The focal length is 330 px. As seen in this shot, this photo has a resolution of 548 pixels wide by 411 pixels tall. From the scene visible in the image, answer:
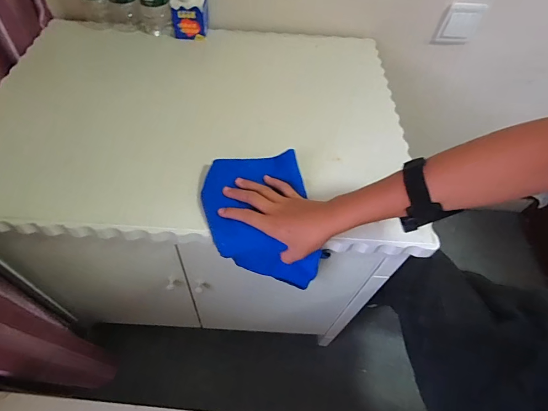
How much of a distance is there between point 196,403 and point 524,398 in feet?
2.285

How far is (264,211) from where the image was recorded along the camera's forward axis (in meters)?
0.467

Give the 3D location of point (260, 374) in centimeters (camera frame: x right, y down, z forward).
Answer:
(-4.3, 48.7, 90.9)

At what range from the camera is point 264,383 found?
0.896 m

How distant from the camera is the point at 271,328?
88.7 centimetres

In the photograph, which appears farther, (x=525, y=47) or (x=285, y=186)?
(x=525, y=47)

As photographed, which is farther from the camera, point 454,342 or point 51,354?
point 51,354

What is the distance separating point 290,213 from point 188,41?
563mm

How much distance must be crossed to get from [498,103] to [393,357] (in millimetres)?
797

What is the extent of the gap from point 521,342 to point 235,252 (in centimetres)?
40.9

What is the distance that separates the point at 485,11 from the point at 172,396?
119.3cm

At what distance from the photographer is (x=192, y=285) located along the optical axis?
0.690 meters

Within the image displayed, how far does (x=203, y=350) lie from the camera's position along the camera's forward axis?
0.902 m

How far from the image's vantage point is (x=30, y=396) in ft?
1.473

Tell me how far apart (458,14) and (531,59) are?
0.250m

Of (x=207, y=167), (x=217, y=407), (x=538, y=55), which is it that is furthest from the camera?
(x=538, y=55)

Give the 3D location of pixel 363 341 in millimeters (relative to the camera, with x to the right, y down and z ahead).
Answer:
(270, 421, 1008)

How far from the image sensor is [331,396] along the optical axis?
0.905m

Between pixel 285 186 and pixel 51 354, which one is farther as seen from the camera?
pixel 51 354

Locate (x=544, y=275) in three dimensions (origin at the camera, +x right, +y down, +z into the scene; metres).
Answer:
(0.992, 0.264, 1.275)

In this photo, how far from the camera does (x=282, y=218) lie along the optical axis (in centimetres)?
45.0

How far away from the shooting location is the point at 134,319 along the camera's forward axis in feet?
2.874

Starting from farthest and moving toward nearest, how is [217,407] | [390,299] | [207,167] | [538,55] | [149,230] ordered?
[538,55] > [217,407] > [390,299] > [207,167] > [149,230]
